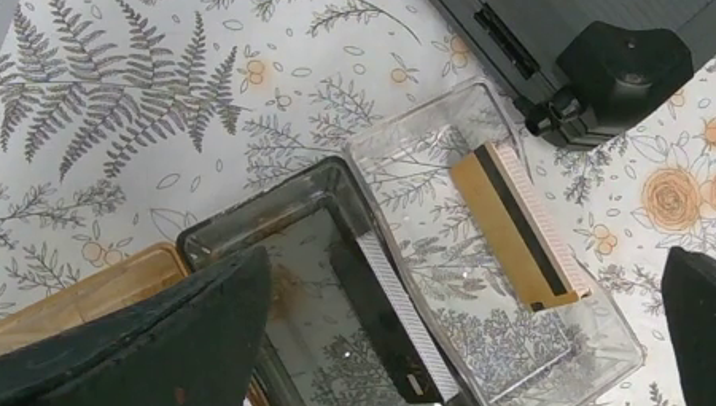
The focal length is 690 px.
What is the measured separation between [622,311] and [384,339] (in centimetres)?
13.8

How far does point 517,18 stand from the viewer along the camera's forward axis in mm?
319

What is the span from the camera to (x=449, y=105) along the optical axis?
0.37 meters

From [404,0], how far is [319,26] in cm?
5.2

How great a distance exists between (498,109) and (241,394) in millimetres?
280

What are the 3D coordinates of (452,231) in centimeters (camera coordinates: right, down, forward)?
(5.4, 1.6, 37.9)

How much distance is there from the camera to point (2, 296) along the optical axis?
1.194ft

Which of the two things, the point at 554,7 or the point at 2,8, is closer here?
the point at 554,7

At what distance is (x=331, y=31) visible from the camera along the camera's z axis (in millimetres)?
394

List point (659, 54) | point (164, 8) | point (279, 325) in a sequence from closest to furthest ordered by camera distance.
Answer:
point (659, 54) → point (279, 325) → point (164, 8)

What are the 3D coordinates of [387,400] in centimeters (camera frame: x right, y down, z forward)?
(1.7, 10.3, 36.3)

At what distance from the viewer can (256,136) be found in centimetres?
38.2

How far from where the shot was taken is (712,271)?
115mm

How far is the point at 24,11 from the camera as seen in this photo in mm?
387

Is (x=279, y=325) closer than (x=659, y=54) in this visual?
No

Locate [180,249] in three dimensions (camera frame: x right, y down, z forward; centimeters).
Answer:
(-7.2, 1.9, 30.3)

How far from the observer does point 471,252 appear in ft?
1.24

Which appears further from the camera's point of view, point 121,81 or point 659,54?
point 121,81

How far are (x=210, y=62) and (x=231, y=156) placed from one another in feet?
0.17

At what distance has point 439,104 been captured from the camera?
35.9 cm

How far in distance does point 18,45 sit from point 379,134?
19.1 centimetres

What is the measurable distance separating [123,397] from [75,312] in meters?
0.23

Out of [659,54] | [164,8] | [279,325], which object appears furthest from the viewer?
[164,8]
